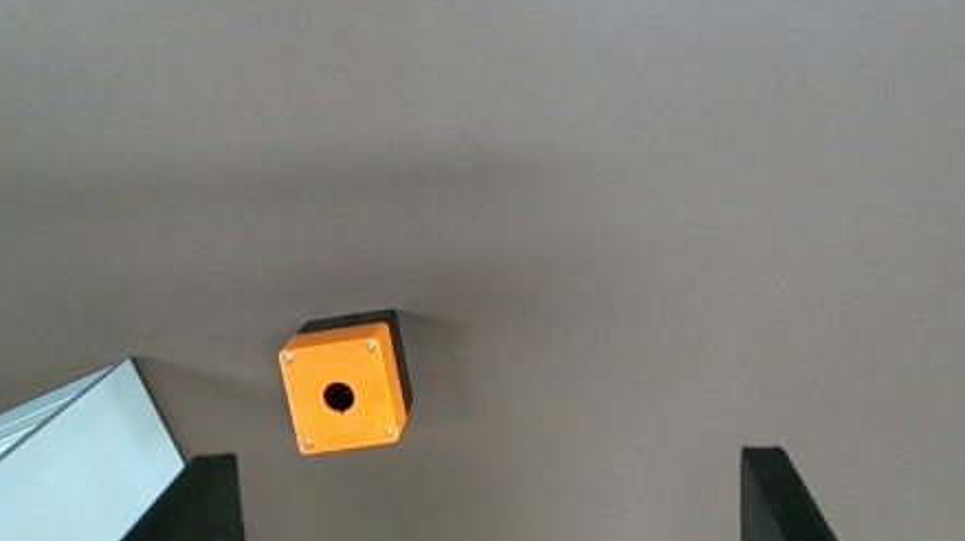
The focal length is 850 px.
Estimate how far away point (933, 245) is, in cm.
63.2
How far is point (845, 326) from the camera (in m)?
0.642
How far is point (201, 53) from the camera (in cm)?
62.0
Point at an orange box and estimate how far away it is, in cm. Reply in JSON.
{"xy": [346, 361], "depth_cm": 58.8}
